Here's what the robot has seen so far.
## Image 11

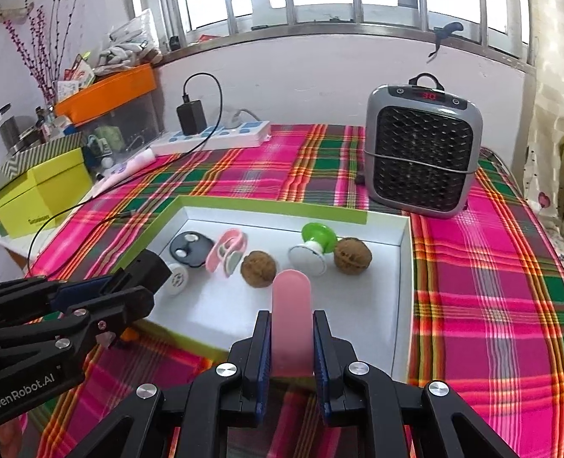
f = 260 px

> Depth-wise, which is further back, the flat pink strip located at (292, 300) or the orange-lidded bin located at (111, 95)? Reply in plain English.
The orange-lidded bin, by depth.
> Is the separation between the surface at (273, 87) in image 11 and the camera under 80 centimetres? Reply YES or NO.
YES
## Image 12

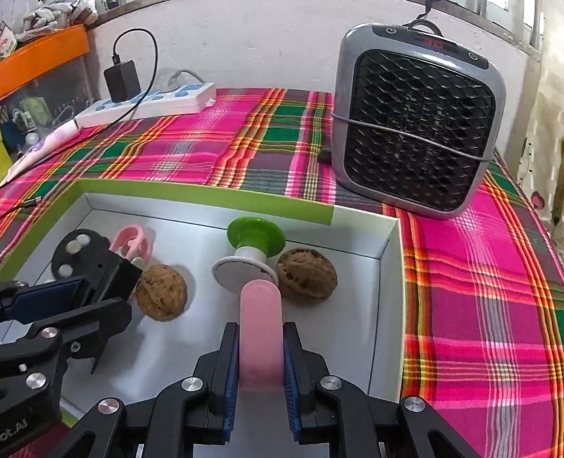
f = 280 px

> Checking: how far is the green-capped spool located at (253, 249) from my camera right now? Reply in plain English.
Roughly 13.6 centimetres from the viewpoint.
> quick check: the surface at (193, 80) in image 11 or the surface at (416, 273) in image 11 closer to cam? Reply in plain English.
It's the surface at (416, 273) in image 11.
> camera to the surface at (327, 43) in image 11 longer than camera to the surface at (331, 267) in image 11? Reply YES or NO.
YES
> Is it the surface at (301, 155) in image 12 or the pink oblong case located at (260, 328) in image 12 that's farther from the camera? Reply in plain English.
The more distant is the surface at (301, 155) in image 12.
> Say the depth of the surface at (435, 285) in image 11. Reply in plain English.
Its depth is about 18.9 centimetres.
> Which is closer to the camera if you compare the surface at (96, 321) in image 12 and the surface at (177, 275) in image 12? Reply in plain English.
The surface at (96, 321) in image 12 is in front.
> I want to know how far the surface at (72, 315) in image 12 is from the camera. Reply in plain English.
It's roughly 8.6 centimetres from the lens.
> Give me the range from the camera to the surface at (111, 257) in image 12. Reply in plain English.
11.8 centimetres from the camera.
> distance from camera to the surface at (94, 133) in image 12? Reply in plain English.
Around 33.1 centimetres.
